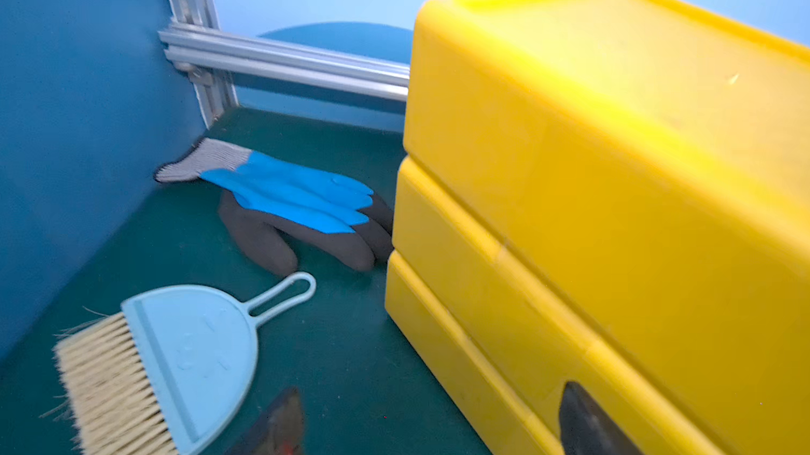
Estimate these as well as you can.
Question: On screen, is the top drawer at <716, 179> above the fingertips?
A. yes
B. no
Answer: A

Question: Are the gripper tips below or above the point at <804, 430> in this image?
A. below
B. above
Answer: B

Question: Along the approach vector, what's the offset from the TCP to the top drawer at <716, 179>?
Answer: 2.2 centimeters

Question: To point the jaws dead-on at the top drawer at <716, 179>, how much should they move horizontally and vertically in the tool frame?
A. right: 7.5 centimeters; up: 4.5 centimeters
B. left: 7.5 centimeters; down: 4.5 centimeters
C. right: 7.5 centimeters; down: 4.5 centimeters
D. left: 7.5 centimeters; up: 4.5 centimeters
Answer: A

